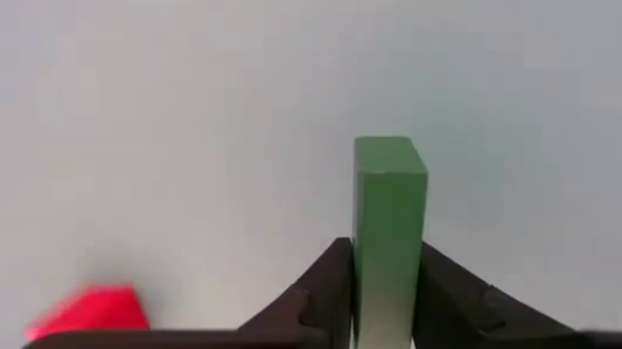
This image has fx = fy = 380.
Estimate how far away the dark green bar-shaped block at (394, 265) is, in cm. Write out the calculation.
Actual size ≈ 1.4 cm
Opposite edges: (355, 265), (419, 266)
Size in pixels = √((419 - 355)² + (266 - 265)²) = 64 px
Depth = focal length × actual size / size in pixels = 380 × 1.4 / 64 = 8.3 cm
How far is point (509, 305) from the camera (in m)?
0.07
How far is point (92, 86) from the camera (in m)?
0.15
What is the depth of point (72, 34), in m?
0.14
